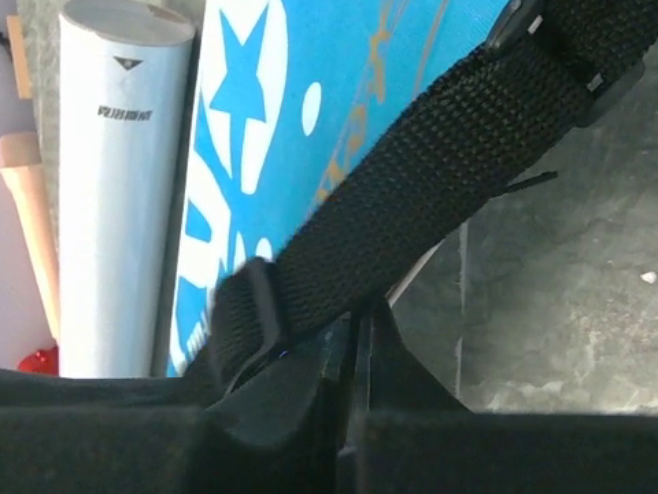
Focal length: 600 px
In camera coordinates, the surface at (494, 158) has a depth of 93 millimetres.
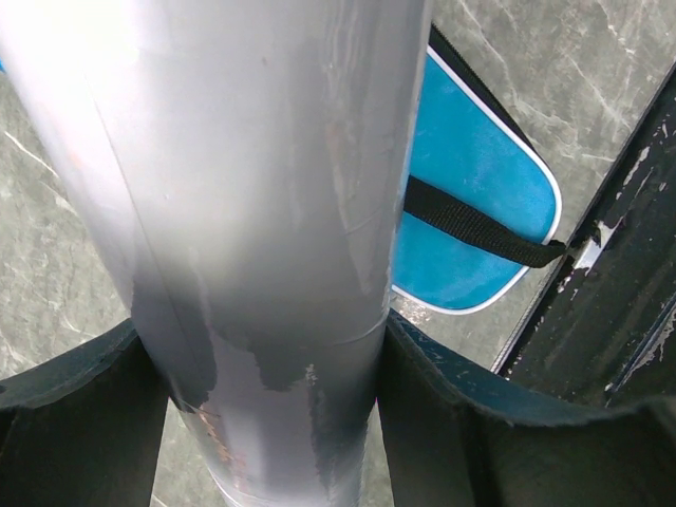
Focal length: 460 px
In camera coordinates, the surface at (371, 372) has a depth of 114 millimetres.
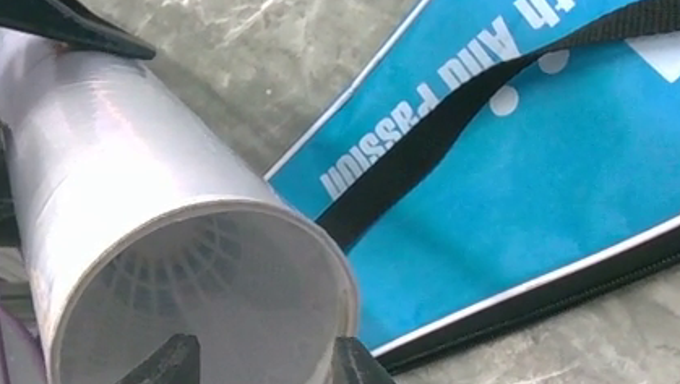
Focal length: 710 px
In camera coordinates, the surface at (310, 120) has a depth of 362 millimetres.
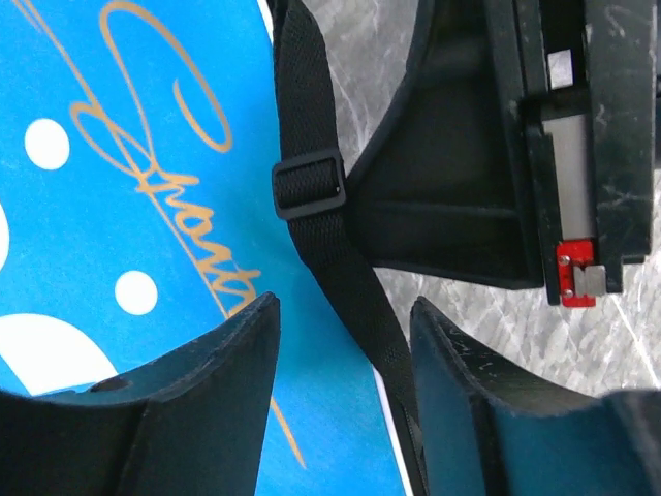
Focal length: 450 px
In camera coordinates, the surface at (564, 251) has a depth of 98 millimetres.
